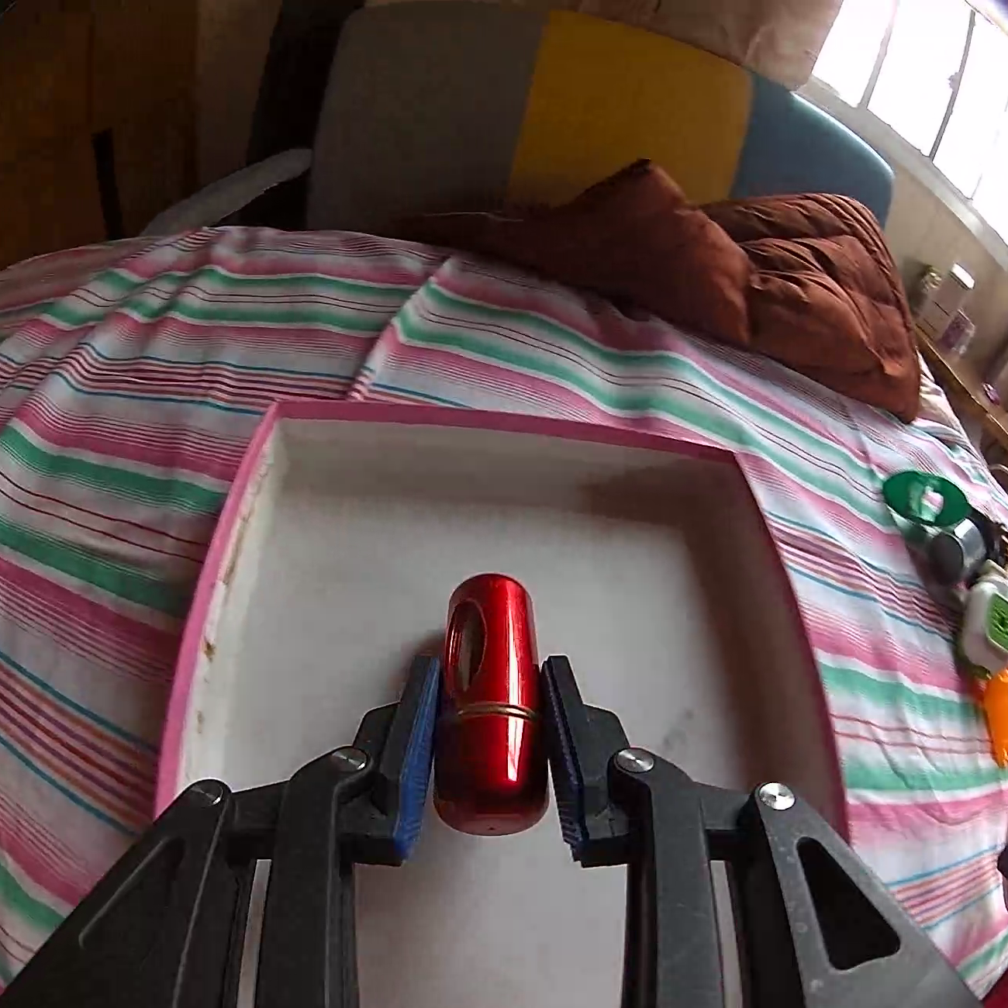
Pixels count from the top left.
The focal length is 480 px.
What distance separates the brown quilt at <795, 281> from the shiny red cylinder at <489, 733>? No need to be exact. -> 428mm
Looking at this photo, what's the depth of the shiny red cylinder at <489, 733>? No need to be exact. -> 91mm
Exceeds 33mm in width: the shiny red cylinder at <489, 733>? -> No
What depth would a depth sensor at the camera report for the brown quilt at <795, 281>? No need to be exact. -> 303mm
